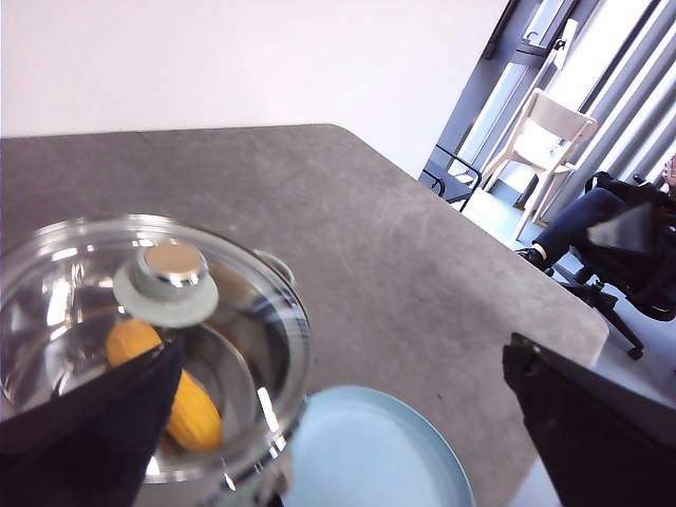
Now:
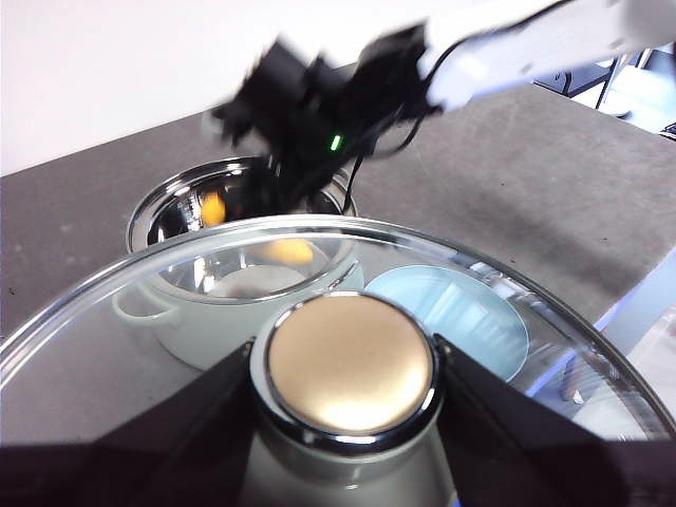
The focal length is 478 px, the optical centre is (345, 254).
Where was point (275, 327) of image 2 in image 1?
moved
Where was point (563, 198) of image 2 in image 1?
[477, 325]
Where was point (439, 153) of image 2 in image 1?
[360, 251]
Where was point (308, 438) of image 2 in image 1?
moved
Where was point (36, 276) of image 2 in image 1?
out of view
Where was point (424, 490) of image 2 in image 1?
moved
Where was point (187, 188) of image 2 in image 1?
[70, 255]
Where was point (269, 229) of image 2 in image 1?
moved
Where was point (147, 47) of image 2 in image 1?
[32, 40]
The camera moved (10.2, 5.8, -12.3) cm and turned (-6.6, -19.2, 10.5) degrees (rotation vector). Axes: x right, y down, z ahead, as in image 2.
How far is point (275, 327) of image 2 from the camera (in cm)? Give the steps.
In image 1: it moved, so can't triangulate
Estimated depth ≈ 10.6 cm
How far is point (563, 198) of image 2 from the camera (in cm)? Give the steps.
In image 1: (477, 325)
Lens distortion: small
Without the rotation = (477, 325) rotated by (6.6, 19.2, -10.5) degrees = (680, 231)
Parallax in x = 680 − 563 = 117 px
Pixels from centre = 680 − 345 = 335 px
Depth = (focal length × move right − pixels from centre × move ahead) / parallax = (478 × 10.2 − 335 × (-12.3)) / 117 = (4875.6 − (-4120.5)) / 117 = 8996.1 / 117 = 76.9 cm
